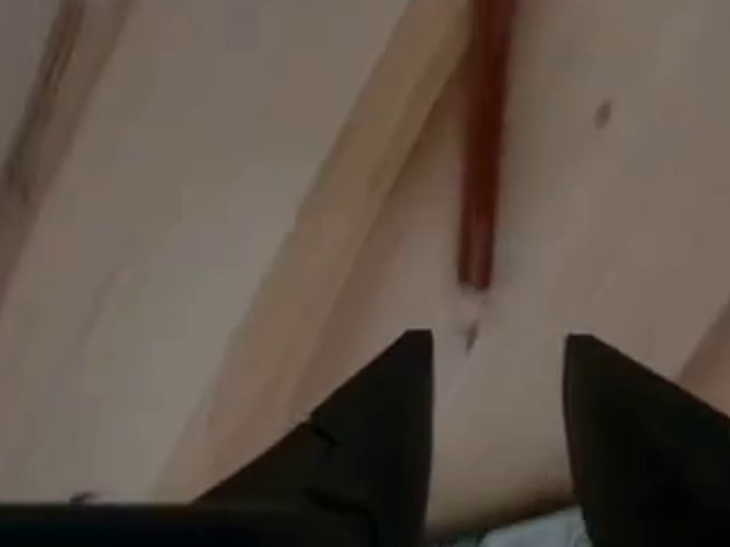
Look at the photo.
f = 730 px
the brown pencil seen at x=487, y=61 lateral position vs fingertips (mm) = left by 2
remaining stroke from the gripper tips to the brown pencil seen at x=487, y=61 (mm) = 46
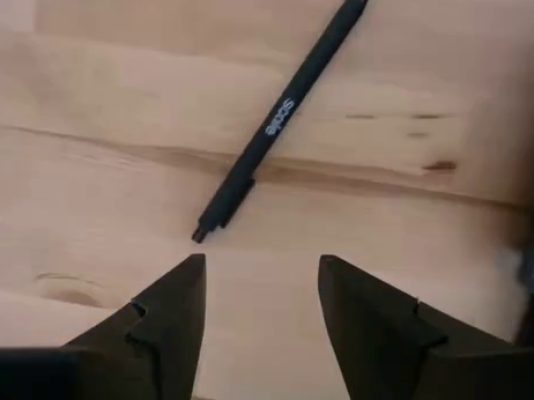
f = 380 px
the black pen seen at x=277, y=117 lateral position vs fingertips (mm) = right by 11
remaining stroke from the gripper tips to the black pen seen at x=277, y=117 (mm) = 86
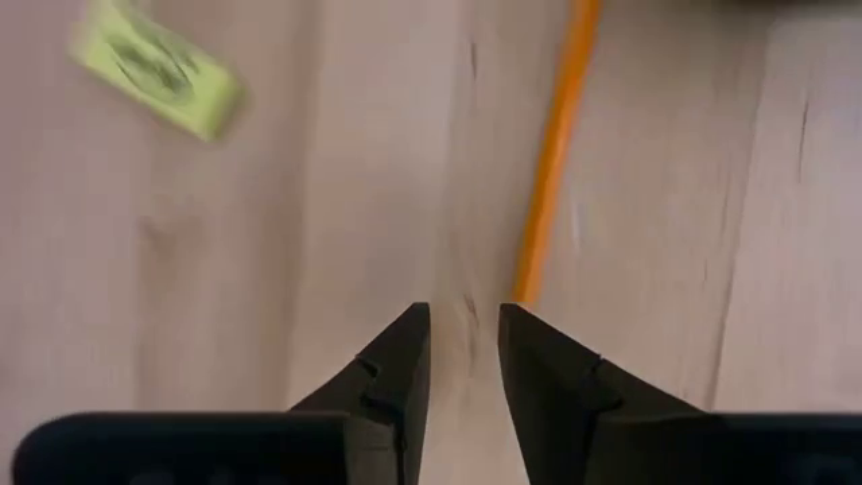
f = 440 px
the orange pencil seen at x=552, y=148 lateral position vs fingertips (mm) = right by 26
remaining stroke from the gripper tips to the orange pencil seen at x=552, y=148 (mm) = 35
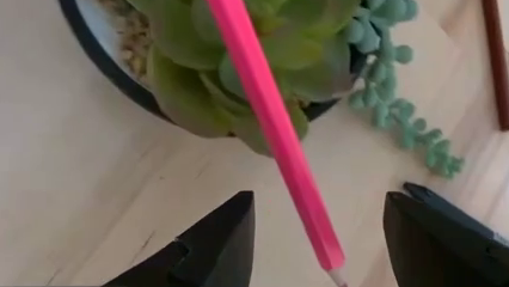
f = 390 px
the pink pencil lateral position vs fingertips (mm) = left by 16
